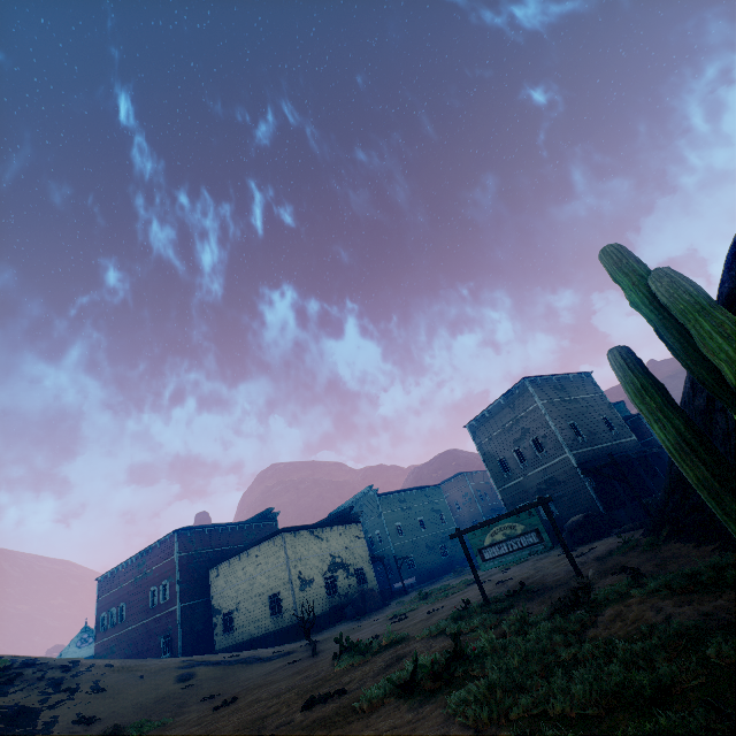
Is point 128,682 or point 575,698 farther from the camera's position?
point 128,682

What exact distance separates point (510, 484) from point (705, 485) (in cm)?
2863

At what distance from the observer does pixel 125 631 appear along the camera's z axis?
34750 mm

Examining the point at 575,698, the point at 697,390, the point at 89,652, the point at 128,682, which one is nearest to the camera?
the point at 575,698

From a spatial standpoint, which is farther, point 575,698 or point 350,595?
point 350,595

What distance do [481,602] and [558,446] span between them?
16879 millimetres

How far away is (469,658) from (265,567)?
2747 centimetres

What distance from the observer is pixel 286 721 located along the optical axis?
6695mm

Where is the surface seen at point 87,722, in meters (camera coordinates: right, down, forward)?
(-9.32, 11.80, 12.24)

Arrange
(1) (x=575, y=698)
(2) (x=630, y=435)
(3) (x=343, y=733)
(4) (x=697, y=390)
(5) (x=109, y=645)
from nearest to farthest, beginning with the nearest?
(1) (x=575, y=698) < (3) (x=343, y=733) < (4) (x=697, y=390) < (2) (x=630, y=435) < (5) (x=109, y=645)

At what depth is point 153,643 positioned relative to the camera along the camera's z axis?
31.8 meters

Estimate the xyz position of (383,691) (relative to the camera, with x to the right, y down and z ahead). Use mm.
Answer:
(252, 5264, 5984)

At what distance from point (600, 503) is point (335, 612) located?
69.3 ft

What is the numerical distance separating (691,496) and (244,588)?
102 feet

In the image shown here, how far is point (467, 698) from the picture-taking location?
459 cm

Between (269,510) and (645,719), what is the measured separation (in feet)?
149

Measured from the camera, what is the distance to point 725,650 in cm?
341

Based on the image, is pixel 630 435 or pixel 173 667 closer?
pixel 173 667

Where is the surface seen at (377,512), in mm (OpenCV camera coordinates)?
(1288, 19021, 48500)

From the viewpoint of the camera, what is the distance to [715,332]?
3234mm

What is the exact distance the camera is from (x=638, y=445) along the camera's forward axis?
2833cm

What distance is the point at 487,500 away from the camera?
6631 centimetres

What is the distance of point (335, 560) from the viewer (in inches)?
1243
